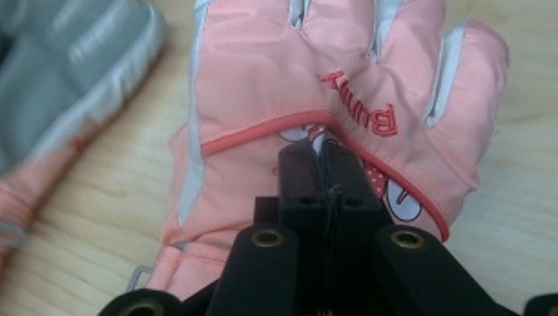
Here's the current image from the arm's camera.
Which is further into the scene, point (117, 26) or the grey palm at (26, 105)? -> point (117, 26)
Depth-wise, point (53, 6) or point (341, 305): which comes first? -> point (341, 305)
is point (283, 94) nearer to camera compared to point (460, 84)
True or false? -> true
